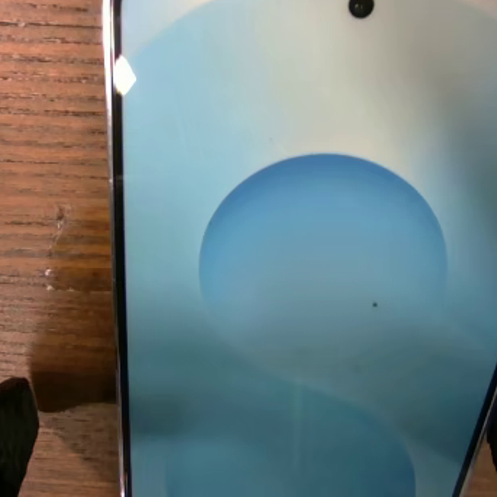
Measured from the fingertips in the gripper frame, the phone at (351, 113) lies 1 centimeter right, 6 centimeters up and 0 centimeters forward.
